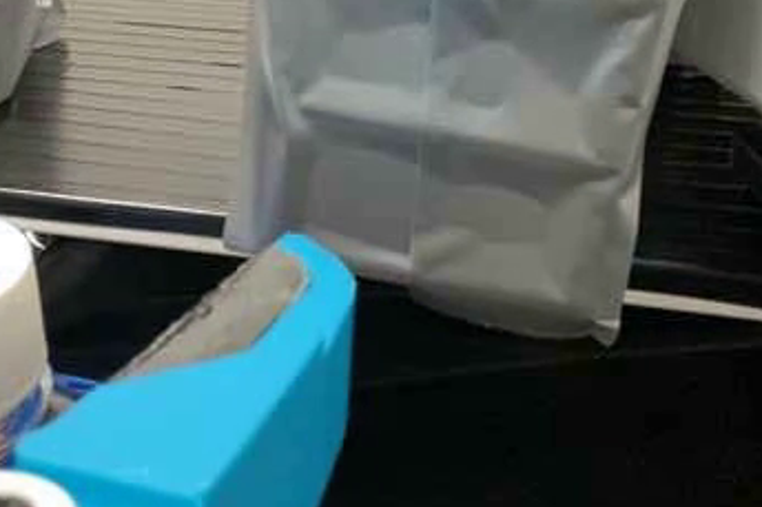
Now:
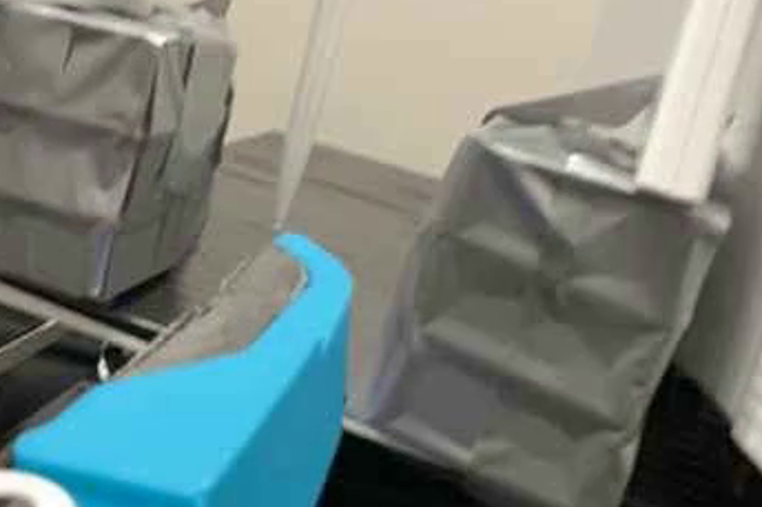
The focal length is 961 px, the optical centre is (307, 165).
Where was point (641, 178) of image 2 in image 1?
out of view
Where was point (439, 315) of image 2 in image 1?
[316, 76]
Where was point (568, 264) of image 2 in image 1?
out of view
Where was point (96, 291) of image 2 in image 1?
out of view
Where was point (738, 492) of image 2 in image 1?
out of view
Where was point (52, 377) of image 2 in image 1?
out of view
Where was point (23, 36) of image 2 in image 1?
out of view
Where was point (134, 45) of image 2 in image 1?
out of view
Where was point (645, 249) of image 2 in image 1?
out of view
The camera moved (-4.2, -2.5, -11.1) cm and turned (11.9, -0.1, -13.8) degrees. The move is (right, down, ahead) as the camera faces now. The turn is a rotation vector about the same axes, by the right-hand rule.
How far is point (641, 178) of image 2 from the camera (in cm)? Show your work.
In image 1: out of view, so can't triangulate
Depth by eye ≈ 29.0 cm
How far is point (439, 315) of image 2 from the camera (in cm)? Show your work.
In image 1: (316, 76)
Lens distortion: small
With the camera's turn undone = (316, 76) rotated by (-11.9, 0.1, 13.8) degrees = (315, 279)
Shift in x = 315 − 439 = -124 px
Pixels from centre = 315 − 307 = 8 px
Depth = (focal length × move right − pixels from centre × move ahead) / shift = (961 × (-4.2) − 8 × (-11.1)) / (-124) = (-4036.2 − (-88.8)) / (-124) = -3947.4 / (-124) = 31.8 cm
